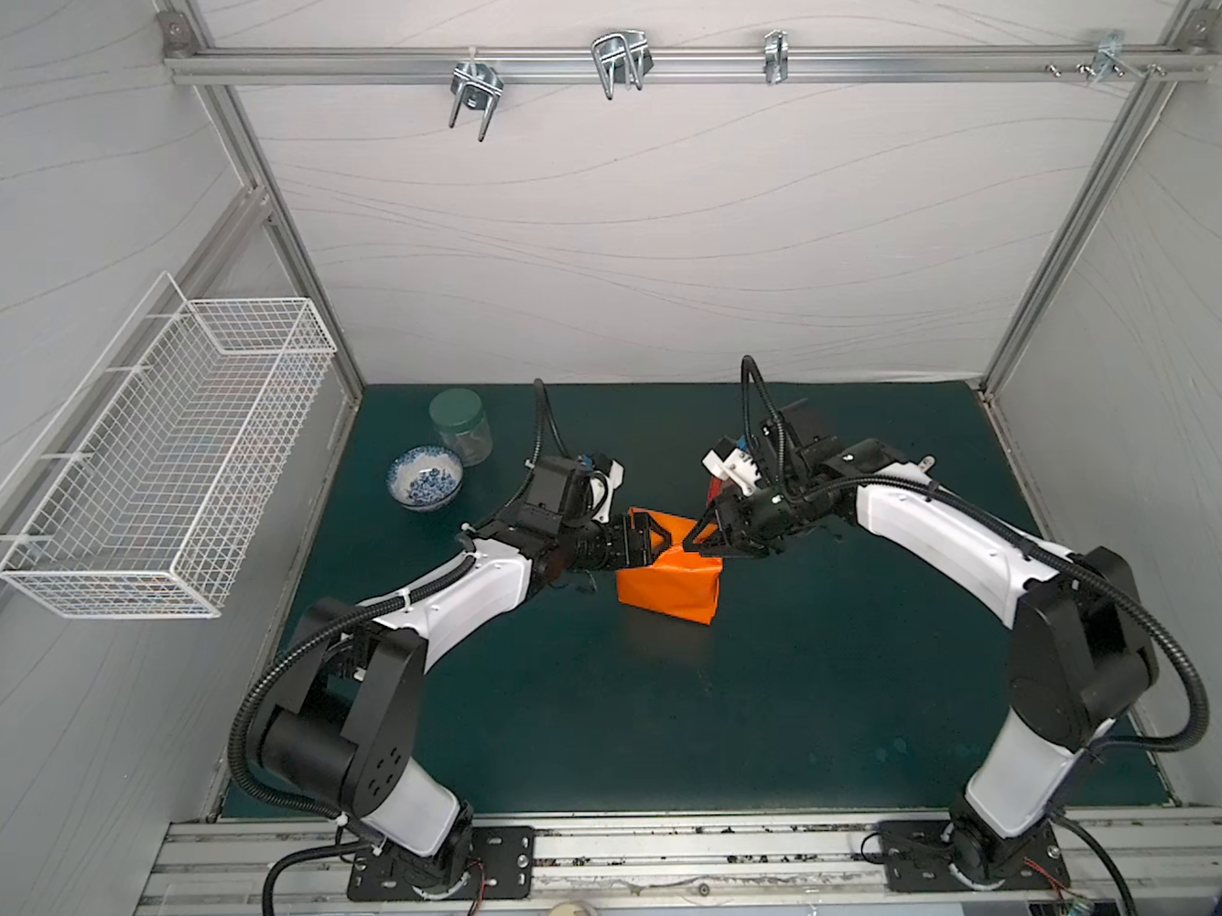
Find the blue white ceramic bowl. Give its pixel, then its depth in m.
(425, 478), 1.095 m
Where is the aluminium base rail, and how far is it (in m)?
(191, 861), 0.764 m
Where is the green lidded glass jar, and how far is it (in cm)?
(459, 415), 105.6 cm
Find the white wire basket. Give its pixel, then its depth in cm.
(127, 499), 68.2 cm
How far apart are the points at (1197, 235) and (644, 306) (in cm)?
75.2
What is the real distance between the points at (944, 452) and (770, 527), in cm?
54.7
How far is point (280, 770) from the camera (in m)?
0.461
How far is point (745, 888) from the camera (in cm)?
74.1
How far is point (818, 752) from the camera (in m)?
0.836
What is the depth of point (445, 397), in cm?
108.0
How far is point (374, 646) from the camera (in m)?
0.491
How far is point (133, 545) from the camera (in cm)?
65.6
